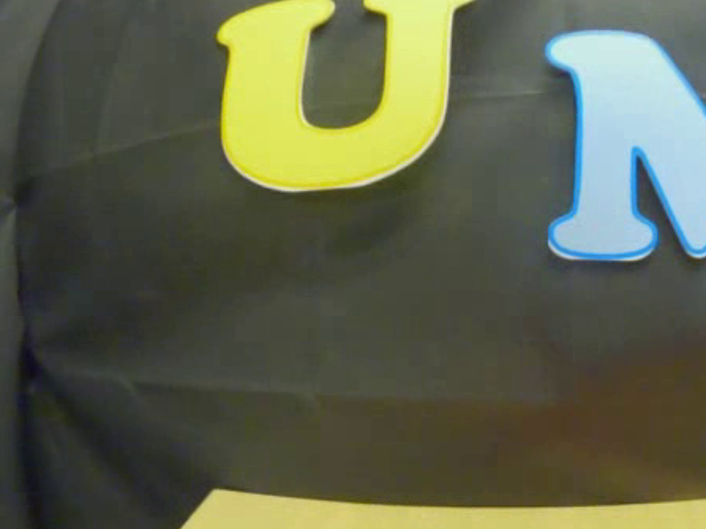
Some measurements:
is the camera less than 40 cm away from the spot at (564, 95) no
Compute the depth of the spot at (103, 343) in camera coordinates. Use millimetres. 767 mm
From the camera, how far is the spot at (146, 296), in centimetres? 73.3 cm
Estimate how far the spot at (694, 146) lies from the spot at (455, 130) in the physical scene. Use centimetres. 29.4 cm
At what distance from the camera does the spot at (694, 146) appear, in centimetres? 50.2 cm
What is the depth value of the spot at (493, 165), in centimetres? 58.2 cm
